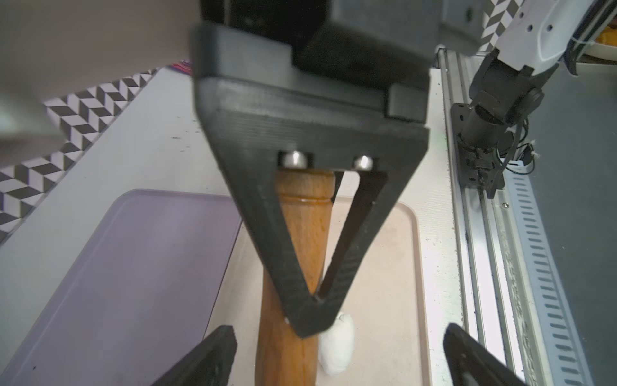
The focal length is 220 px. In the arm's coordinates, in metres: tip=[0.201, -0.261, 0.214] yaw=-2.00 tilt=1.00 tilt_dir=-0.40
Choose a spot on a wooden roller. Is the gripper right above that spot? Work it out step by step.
Wooden roller: pixel (309, 241)
Where the gripper would land: (315, 318)
Error right in the picture ~ -0.001 m
Error up in the picture ~ 0.024 m
Picture right, in the arm's axes = (cos(yaw), sin(yaw)) = (cos(-2.00), sin(-2.00)) = (-0.416, -0.909)
Picture up, in the arm's axes = (-sin(yaw), cos(yaw)) = (0.909, -0.416)
Move = error right * picture right + error up * picture up = -0.001 * (-0.416, -0.909) + 0.024 * (0.909, -0.416) = (0.022, -0.009) m
New position = tip + move = (0.201, -0.261) + (0.022, -0.009) = (0.223, -0.270) m
Length of the move = sqrt(0.022**2 + (-0.009)**2) = 0.024 m
Lined up (within 0.02 m)? 0.024 >= 0.02, so no
